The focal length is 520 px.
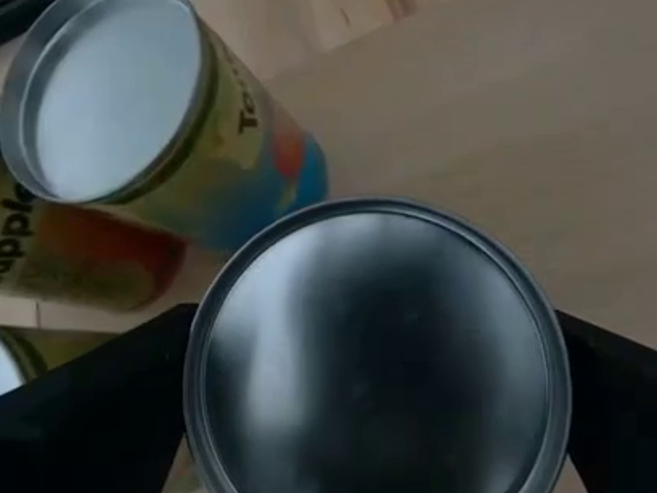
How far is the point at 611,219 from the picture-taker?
182 mm

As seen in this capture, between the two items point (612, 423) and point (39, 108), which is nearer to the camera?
point (612, 423)

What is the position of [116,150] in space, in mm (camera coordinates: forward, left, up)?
(136, 55, 25)

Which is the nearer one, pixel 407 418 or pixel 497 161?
pixel 407 418

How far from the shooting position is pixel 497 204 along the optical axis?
195 mm

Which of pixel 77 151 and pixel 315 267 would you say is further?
pixel 77 151

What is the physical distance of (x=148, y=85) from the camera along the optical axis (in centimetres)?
13.7

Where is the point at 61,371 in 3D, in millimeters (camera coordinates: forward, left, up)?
(73, 38, -18)

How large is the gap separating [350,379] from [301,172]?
0.114 m

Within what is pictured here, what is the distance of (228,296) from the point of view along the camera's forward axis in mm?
98

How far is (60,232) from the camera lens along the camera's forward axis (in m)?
0.172

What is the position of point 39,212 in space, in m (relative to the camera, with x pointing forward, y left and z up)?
(0.162, 0.090, 0.011)

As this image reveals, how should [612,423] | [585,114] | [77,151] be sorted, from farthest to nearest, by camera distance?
[585,114] > [77,151] > [612,423]

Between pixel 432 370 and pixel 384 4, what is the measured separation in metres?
0.247

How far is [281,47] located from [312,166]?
0.420 ft

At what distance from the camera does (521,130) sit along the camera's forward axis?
0.650 feet

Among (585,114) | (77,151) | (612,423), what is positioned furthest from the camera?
(585,114)

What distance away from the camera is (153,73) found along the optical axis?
0.137m

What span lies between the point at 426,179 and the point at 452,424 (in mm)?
131

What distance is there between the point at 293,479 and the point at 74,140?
0.107 meters

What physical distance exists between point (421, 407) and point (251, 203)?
103 millimetres

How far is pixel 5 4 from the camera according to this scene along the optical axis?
1.197 ft

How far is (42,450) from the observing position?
55 mm
